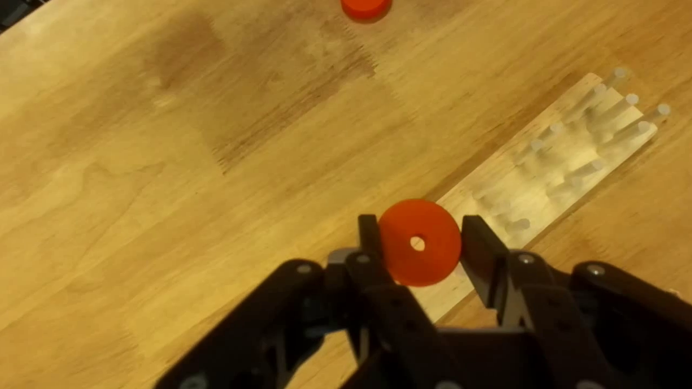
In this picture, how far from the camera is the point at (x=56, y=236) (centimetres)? Approx. 29.0 centimetres
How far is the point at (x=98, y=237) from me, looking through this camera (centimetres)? Approx. 28.6 centimetres
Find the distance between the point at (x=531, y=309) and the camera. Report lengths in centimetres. Approx. 9.4 centimetres
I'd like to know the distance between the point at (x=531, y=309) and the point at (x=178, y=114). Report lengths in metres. Approx. 0.279 metres
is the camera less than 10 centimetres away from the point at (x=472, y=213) Nope
